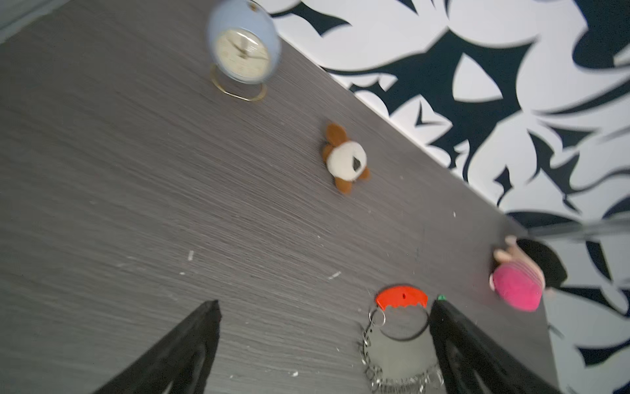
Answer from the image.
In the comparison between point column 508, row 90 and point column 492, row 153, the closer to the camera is point column 508, row 90.
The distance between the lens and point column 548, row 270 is 20 inches.
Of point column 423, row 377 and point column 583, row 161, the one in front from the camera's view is point column 423, row 377.
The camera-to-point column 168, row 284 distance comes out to 9 inches.
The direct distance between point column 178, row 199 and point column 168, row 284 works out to 3 inches.
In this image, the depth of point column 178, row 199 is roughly 10 inches.
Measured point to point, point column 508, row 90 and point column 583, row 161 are 11 inches apart.
